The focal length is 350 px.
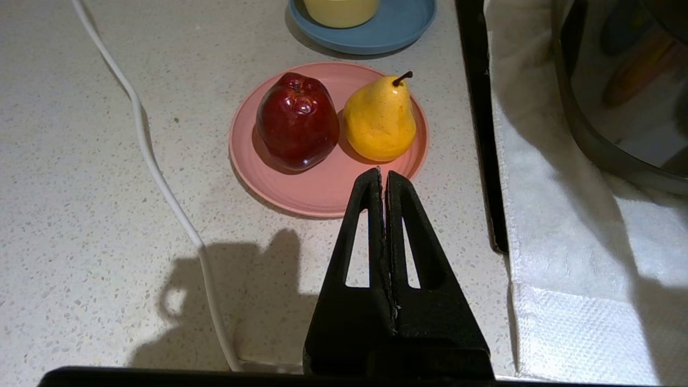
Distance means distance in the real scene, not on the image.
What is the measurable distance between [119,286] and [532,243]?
0.355m

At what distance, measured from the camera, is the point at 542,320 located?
0.894 ft

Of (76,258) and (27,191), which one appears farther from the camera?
(27,191)

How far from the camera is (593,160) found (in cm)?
32.4

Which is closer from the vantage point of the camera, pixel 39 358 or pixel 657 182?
pixel 39 358

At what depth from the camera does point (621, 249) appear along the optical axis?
0.979 ft

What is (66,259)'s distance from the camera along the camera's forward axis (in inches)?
11.75

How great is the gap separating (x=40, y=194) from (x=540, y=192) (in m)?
0.479

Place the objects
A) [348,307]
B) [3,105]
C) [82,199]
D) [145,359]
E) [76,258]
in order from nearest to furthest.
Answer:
1. [348,307]
2. [145,359]
3. [76,258]
4. [82,199]
5. [3,105]

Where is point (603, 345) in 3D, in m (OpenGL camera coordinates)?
(0.199, -0.114, -0.263)

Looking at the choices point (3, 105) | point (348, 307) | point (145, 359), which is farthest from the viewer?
point (3, 105)

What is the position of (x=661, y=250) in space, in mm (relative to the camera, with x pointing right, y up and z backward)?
(273, -46, -297)

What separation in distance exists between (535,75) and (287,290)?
0.361 metres

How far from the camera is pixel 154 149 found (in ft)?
1.166

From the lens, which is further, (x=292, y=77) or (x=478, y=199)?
(x=478, y=199)

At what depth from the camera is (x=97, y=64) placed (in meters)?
0.415

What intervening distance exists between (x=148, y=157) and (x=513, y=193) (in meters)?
0.359

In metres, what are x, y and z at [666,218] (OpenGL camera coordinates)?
(0.293, -0.019, -0.313)

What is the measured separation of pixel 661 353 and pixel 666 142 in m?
0.162

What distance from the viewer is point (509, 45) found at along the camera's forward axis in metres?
0.419

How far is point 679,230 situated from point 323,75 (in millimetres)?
378

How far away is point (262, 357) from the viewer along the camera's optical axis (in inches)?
10.38

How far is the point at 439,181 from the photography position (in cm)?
33.9
